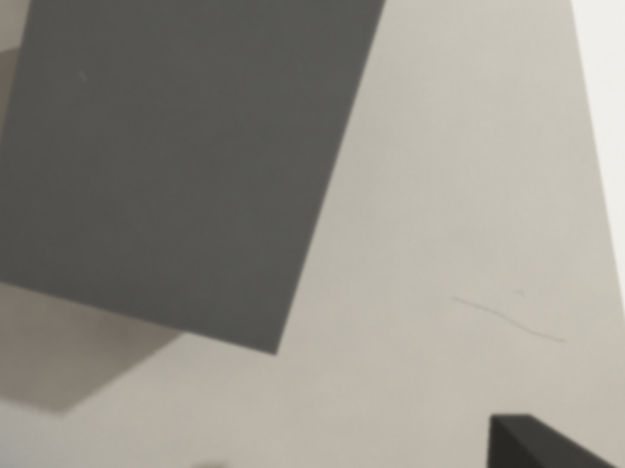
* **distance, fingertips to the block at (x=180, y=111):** 2.2 in
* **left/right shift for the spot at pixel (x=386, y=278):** 1.5 in to the right
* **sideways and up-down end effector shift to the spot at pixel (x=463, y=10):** 2.1 in to the right; 3.1 in up
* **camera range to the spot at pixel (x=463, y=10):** 6.2 in
